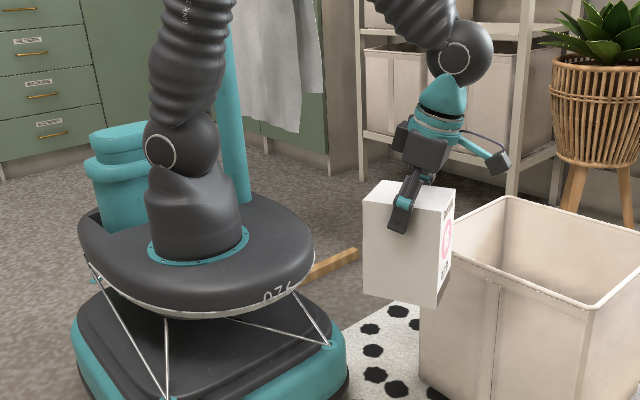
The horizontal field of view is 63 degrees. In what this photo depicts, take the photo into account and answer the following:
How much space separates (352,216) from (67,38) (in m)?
1.58

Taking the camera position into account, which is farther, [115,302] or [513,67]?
[513,67]

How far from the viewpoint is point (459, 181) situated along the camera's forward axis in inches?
81.19

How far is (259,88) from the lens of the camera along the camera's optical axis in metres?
1.36

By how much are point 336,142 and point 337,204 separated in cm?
35.4

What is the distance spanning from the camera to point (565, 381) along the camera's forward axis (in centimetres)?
78.0

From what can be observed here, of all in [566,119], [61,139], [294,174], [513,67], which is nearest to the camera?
[566,119]

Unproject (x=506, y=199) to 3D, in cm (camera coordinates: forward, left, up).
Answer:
(108.9, -38.9, 0.1)

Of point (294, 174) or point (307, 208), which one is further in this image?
point (294, 174)

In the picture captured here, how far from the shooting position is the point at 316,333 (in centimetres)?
94.8

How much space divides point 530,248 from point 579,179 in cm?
46.5

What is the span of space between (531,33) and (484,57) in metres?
0.94

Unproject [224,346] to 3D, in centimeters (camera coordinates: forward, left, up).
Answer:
(90.3, 16.5, -25.4)

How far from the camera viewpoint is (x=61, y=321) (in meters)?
1.32

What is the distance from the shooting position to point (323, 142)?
2134mm

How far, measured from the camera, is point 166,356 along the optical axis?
2.689 ft

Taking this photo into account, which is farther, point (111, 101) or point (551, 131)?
point (111, 101)

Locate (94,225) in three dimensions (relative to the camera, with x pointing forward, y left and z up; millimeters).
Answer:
(1025, 443, -50)

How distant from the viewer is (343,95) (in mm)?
2122

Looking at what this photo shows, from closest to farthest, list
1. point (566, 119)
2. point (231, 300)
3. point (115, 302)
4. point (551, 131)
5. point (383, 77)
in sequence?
1. point (231, 300)
2. point (115, 302)
3. point (566, 119)
4. point (551, 131)
5. point (383, 77)

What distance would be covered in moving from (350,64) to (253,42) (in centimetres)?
84.3

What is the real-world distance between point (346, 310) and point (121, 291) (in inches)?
23.49

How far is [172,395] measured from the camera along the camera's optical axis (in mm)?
800
